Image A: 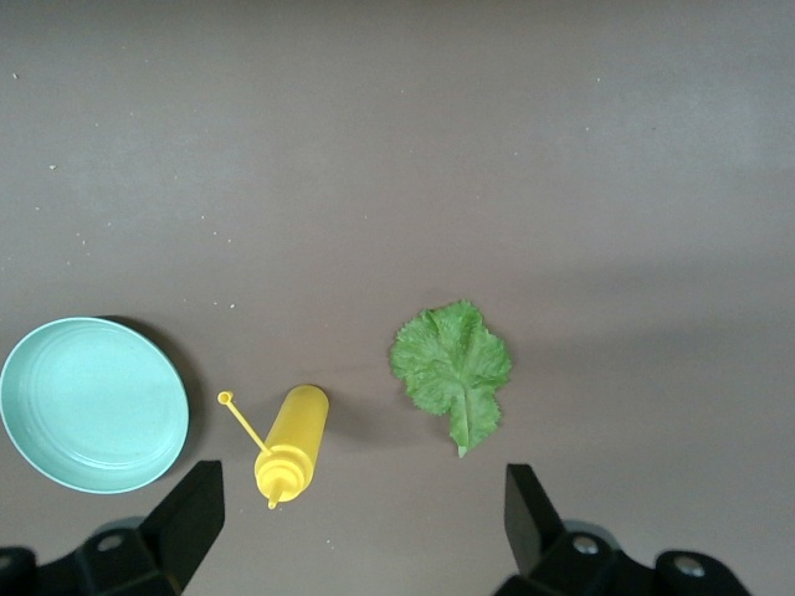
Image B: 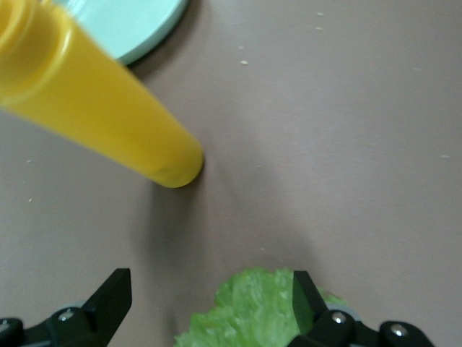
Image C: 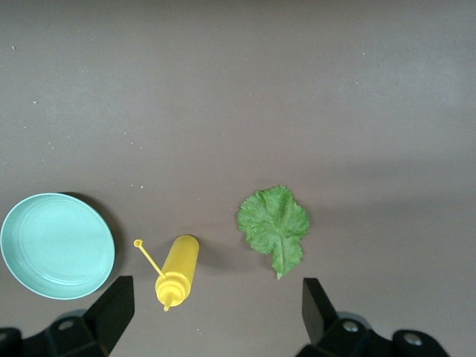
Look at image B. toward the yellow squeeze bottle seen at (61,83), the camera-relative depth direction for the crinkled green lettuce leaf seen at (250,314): closer
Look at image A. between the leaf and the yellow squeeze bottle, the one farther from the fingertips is the leaf.
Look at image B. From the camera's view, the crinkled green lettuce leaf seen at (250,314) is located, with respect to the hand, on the right.
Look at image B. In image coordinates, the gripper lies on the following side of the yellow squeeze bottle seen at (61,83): right.
